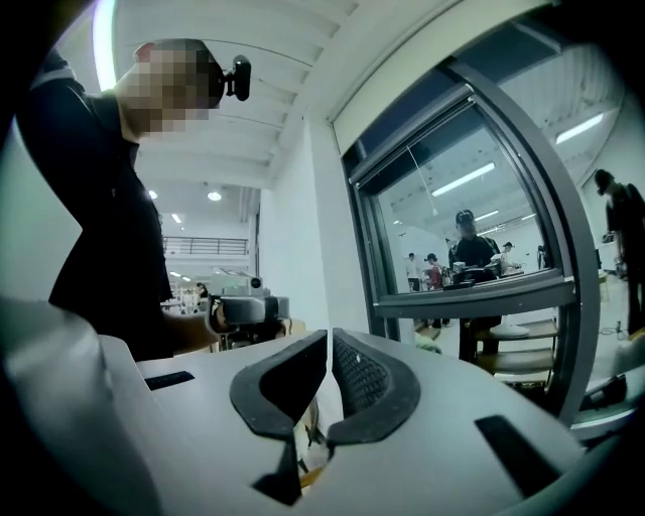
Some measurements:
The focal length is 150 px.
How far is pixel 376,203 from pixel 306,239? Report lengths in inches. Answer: 20
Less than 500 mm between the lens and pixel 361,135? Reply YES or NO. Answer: NO
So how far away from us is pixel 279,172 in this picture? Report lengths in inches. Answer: 62
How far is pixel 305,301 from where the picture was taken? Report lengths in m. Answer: 0.89
